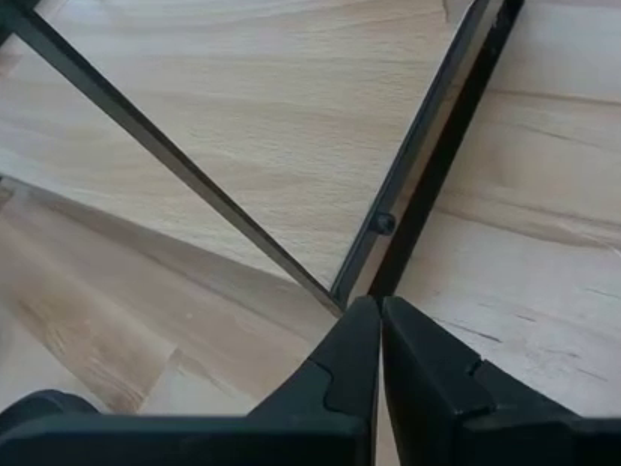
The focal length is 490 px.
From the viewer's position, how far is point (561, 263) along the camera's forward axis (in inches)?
7.27

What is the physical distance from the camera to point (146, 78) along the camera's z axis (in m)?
0.317

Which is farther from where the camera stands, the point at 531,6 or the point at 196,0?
the point at 196,0

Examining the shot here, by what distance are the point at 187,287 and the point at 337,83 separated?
0.135 metres

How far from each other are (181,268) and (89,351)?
0.070 meters

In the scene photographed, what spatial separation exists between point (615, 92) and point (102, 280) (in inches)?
11.61

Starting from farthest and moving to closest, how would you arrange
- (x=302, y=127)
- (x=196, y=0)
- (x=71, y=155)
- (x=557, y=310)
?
(x=196, y=0)
(x=71, y=155)
(x=302, y=127)
(x=557, y=310)

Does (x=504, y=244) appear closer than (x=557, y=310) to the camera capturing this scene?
No

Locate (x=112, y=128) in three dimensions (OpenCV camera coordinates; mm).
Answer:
(-123, -65, 309)

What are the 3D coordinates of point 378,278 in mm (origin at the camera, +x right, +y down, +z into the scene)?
(29, 19, 207)

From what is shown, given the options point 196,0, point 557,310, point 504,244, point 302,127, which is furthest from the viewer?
point 196,0

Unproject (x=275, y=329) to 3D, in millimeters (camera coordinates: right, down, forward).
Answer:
(-16, 45, 231)

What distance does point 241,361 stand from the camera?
0.231 meters

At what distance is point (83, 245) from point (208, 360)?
0.150 meters

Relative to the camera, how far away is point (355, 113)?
214mm

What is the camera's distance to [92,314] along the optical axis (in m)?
0.296

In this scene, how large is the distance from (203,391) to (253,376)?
0.027 m

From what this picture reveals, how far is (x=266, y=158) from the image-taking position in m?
0.226

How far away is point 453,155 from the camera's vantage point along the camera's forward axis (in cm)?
23.1

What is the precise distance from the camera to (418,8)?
229mm

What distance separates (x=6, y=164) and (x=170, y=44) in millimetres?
148

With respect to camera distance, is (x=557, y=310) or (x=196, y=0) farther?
(x=196, y=0)

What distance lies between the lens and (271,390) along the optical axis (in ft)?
0.710
